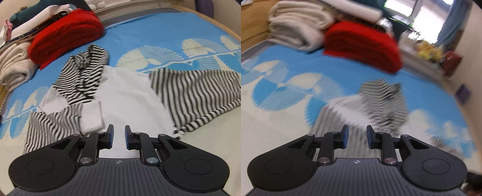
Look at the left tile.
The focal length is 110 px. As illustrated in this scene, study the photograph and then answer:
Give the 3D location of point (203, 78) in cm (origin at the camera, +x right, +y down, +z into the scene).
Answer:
(25.8, -6.9, 27.1)

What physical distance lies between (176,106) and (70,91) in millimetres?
378

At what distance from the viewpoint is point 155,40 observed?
0.477 meters

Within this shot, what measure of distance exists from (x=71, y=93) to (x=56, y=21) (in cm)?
61.7

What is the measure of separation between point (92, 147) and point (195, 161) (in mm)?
67

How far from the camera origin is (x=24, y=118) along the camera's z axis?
45.5 centimetres

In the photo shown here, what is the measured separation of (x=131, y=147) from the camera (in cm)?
9.1

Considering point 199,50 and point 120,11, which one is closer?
point 199,50

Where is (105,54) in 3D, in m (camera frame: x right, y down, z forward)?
(-0.060, -0.209, 0.483)

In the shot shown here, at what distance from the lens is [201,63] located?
319 mm

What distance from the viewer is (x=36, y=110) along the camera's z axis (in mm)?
421

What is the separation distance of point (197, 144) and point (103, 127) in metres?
0.239

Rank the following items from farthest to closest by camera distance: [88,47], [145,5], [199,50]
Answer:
[145,5] > [88,47] > [199,50]

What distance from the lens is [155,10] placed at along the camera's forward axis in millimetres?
811

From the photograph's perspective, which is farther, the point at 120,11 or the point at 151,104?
the point at 120,11

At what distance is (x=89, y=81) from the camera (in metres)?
0.410

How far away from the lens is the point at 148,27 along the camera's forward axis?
58.7 centimetres

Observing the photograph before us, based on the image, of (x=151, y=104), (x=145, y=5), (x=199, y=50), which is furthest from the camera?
(x=145, y=5)

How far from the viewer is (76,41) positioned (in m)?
0.662

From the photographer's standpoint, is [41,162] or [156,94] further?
[156,94]

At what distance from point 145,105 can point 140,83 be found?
7.5 cm

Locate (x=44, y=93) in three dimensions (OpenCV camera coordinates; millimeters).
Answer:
(-394, -37, 504)

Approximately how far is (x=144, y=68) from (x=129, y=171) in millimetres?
377
